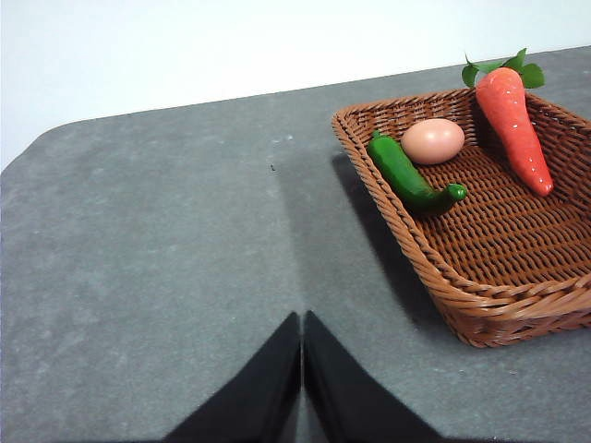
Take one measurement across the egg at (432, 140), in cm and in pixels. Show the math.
Physical size ≈ 4.6 cm
Endpoints: (426, 120), (440, 163)
Size in the image = √((440 − 426)² + (163 − 120)²) = 45 px
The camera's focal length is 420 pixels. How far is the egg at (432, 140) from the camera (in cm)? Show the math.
Distance from the camera = focal length × physical size ÷ size in the image = 420 × 4.6 ÷ 45 = 42.9 cm
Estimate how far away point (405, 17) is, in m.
0.71
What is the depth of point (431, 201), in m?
0.33
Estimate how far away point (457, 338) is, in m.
0.26
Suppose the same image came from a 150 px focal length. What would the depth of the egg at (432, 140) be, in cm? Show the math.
Distance from the camera = focal length × physical size ÷ size in the image = 150 × 4.6 ÷ 45 = 15.3 cm
